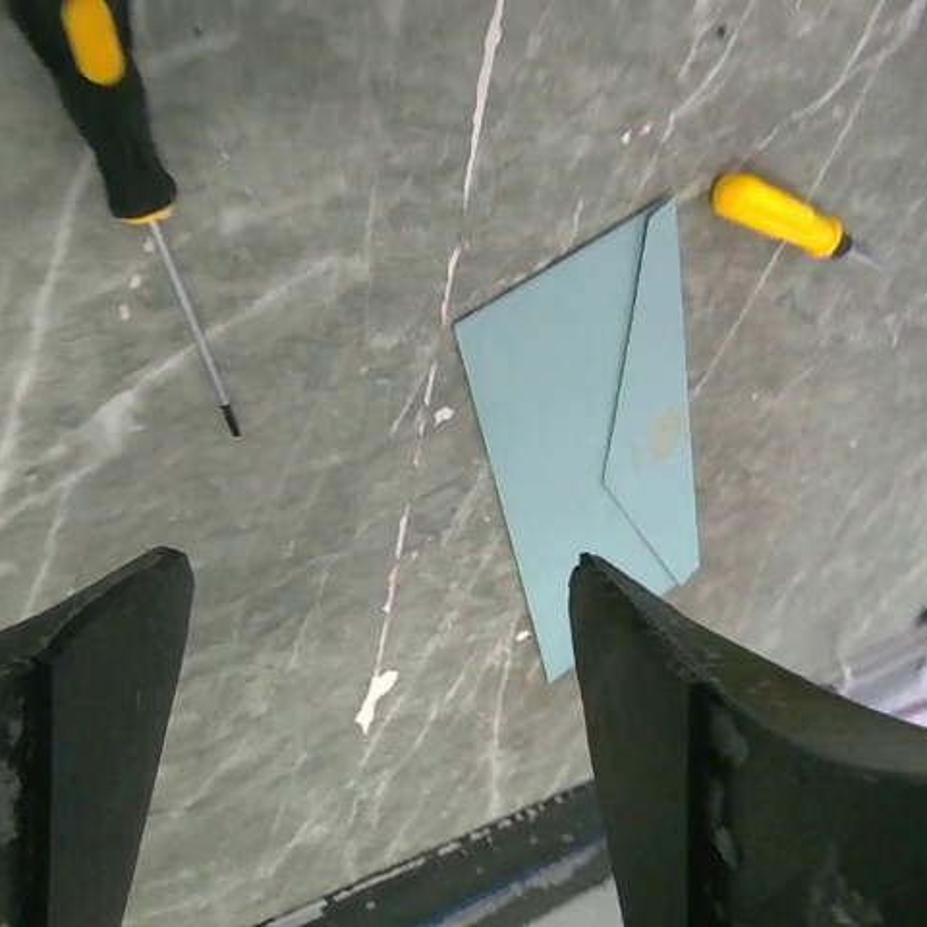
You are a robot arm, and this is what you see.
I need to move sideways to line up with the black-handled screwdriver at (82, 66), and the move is 6.8 centimetres to the left.
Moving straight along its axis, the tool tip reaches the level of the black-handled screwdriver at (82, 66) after 10.1 centimetres.
